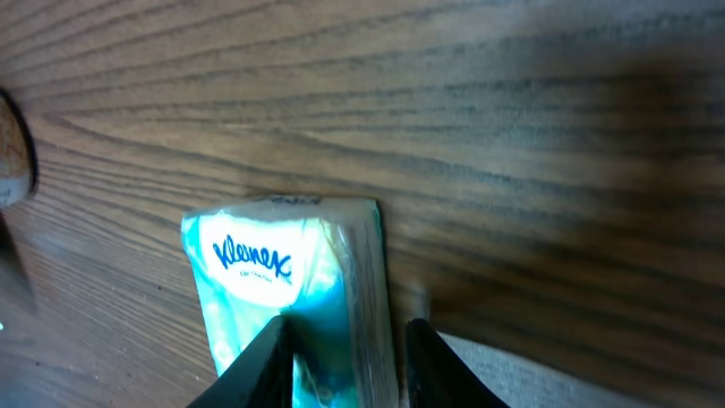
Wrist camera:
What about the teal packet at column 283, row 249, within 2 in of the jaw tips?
yes

